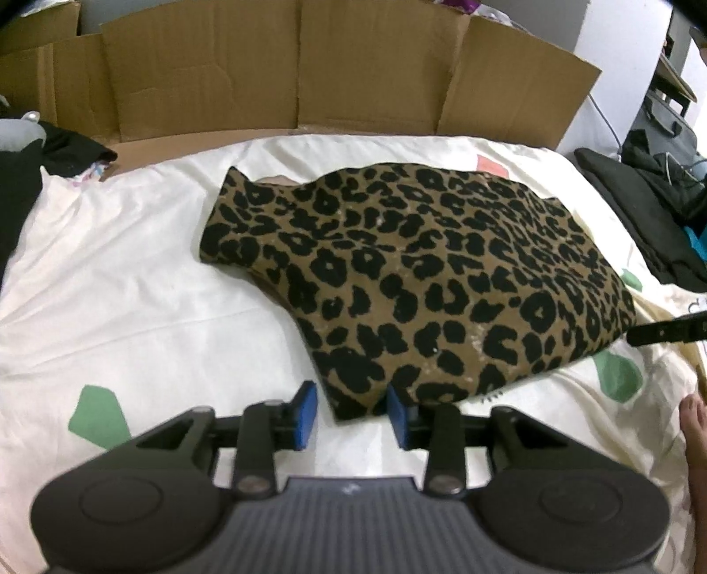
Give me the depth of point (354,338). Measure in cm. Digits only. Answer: 17.6
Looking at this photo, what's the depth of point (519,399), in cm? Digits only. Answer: 18.3
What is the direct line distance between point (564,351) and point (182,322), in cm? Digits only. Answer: 25.5
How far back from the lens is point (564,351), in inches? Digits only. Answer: 7.4
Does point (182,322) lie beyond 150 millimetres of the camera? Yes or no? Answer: yes
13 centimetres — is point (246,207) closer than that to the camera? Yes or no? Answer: no
